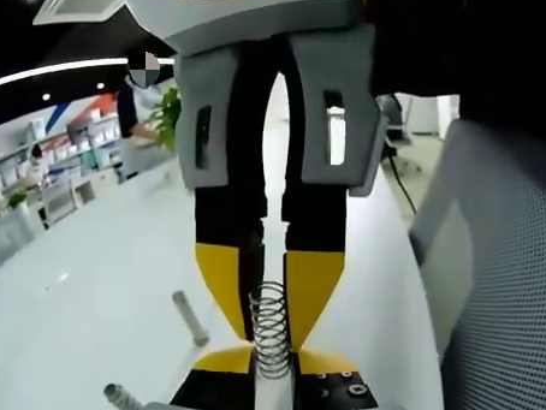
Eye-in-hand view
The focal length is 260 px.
The distance between the lens and the point at column 253, row 260 is 0.102 m.
Relative to the camera, the point at column 193, row 229 sits at a depth of 0.449 m.
The camera depth at the point at column 235, row 373 is 0.072 m.
In this photo, of the point at column 180, row 149 and the point at column 350, row 298, the more distant one is the point at column 350, row 298.
The point at column 180, row 149 and the point at column 107, row 343 are 0.247 m apart.
